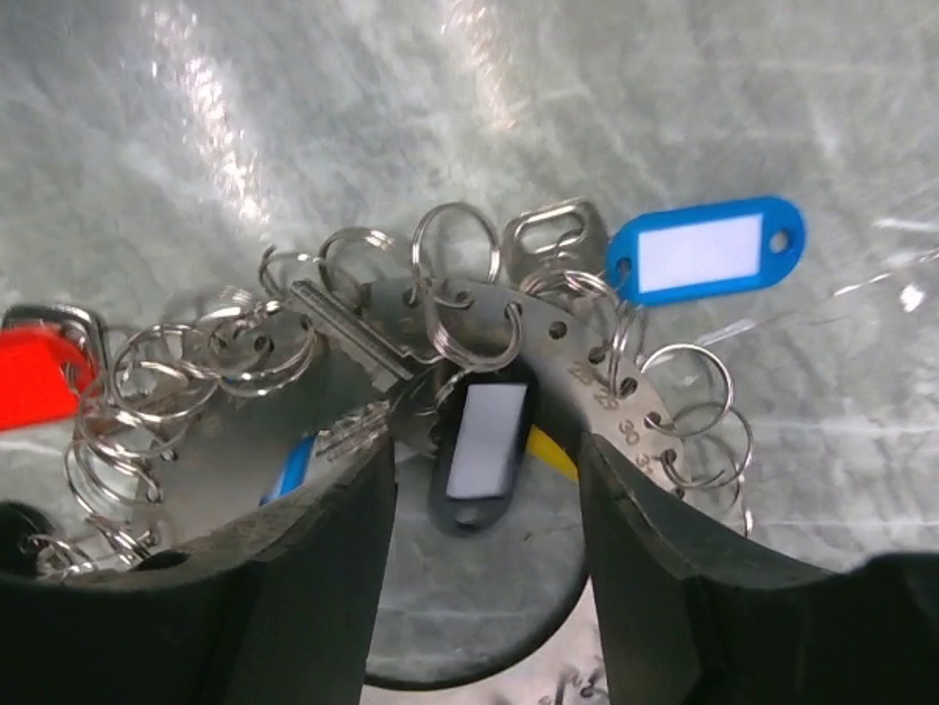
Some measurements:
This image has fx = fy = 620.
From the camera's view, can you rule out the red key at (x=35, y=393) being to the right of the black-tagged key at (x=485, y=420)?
yes

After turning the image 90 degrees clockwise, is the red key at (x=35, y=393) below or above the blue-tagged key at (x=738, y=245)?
above

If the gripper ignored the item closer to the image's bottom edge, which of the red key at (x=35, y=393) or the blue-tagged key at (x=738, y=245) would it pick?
the blue-tagged key

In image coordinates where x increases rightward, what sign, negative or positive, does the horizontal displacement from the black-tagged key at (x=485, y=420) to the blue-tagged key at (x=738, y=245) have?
positive

